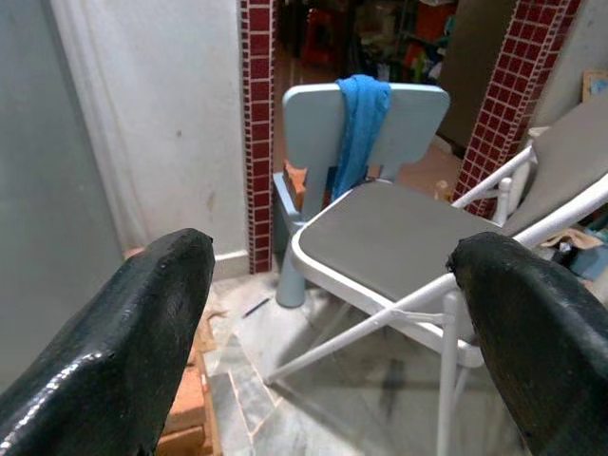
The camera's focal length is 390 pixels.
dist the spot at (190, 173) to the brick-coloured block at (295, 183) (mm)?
around 270 millimetres

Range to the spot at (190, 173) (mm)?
around 973 millimetres

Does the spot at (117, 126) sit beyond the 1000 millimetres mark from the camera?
no

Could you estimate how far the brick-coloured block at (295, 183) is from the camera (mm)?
around 1010 millimetres

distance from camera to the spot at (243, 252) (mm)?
around 1174 millimetres

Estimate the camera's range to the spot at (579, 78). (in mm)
around 1293 millimetres

